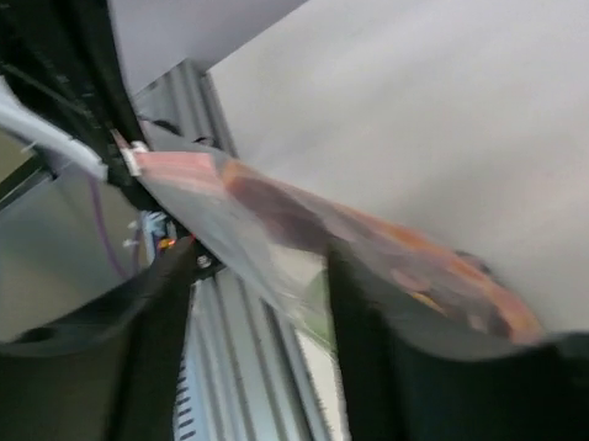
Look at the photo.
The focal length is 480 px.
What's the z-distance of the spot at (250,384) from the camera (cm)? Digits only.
47.2
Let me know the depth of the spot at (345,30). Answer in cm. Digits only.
65.2
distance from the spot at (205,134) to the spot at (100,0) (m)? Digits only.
0.474
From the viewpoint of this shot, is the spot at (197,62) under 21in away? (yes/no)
No
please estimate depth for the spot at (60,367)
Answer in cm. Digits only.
5.6
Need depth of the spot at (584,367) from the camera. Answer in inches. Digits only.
1.5
